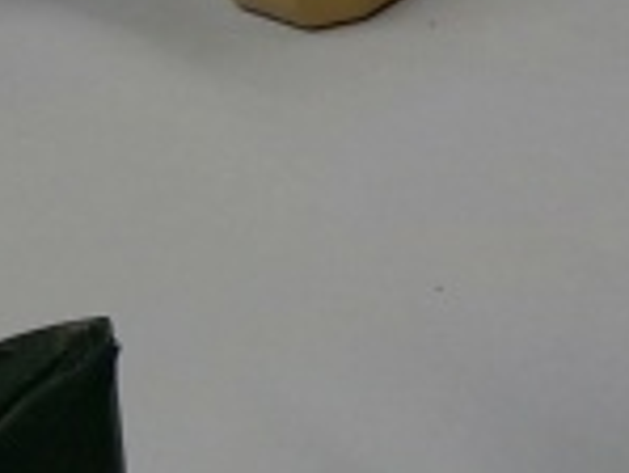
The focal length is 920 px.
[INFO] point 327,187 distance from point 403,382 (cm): 8
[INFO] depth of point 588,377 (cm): 18
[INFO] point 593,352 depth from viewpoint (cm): 19
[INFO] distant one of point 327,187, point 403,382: point 327,187
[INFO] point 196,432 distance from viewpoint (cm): 20
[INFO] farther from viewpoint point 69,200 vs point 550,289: point 69,200
